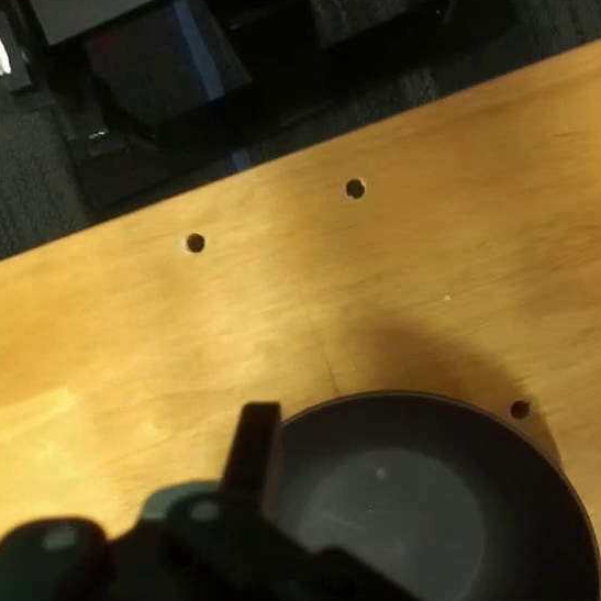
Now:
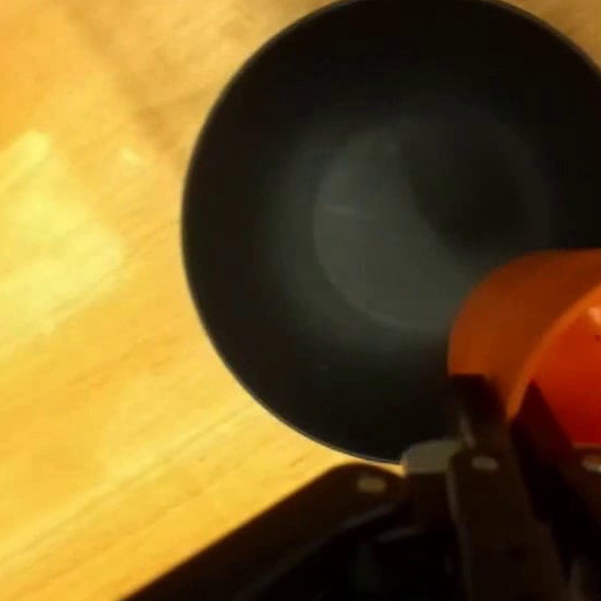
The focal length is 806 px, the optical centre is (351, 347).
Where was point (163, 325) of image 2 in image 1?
hidden
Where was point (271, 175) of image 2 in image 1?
[277, 486]
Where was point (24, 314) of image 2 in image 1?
hidden
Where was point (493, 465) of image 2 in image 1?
on the gripper
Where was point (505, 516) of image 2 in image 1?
on the gripper
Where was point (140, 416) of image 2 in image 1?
out of view
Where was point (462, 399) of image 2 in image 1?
on the gripper
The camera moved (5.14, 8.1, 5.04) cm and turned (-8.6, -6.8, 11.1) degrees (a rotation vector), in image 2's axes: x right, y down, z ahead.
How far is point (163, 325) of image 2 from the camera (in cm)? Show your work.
Same point in image 1: hidden, so can't triangulate
Depth by eye ≈ 39.1 cm
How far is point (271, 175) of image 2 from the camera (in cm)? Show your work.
Same point in image 1: (277, 486)
Lens distortion: small
With the camera's turn undone = (277, 486) rotated by (8.6, 6.8, -11.1) degrees = (389, 366)
Shift in y = 366 - 175 = 191 px
Pixels from centre = 366 - 347 = 19 px
Depth = (focal length × move down - pixels from centre × move ahead) / shift = (806 × 8.1 - 19 × 5.04) / 191 = (6528.6 - 95.76) / 191 = 6432.84 / 191 = 33.7 cm
